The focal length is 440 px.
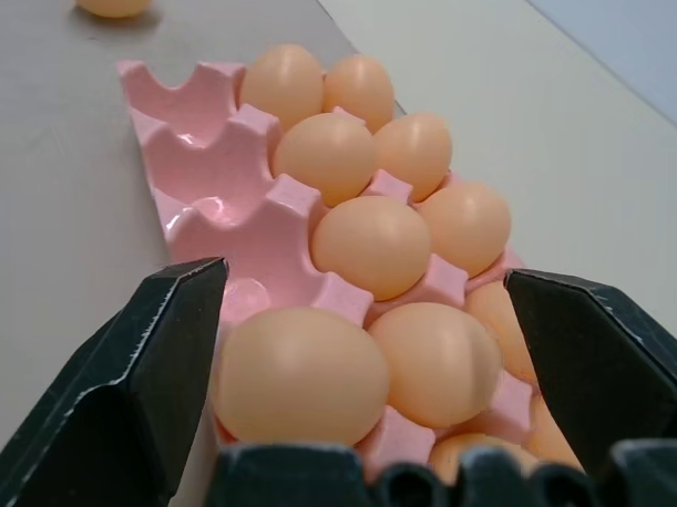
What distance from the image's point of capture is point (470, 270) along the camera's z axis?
178 mm

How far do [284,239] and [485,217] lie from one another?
8.2cm

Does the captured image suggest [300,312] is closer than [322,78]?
Yes

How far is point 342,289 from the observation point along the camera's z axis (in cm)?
14.6

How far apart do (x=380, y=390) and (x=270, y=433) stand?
0.102ft

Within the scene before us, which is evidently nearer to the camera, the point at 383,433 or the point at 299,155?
the point at 383,433

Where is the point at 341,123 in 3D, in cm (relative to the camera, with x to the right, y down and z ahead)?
(0.1, -5.3, 17.8)

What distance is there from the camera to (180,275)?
0.08 metres

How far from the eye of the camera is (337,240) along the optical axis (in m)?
0.15

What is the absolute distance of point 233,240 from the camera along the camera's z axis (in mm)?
162

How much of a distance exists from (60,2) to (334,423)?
0.27m

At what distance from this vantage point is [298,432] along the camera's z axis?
10.6 cm

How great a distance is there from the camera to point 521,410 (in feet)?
0.46

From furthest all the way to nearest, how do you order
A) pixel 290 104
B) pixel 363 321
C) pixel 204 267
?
pixel 290 104 > pixel 363 321 > pixel 204 267

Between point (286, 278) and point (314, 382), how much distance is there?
54 mm

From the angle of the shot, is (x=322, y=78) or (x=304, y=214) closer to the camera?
(x=304, y=214)

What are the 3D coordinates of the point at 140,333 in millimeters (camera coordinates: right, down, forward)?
(-29, 12, 63)

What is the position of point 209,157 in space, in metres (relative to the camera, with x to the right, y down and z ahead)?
(-0.054, -0.040, 0.183)

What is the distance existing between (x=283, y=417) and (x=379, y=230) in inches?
2.88

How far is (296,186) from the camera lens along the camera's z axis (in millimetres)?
163

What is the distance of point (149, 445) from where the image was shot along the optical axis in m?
0.06

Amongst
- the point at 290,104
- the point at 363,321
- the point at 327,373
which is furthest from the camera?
the point at 290,104

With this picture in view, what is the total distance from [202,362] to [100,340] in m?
0.02
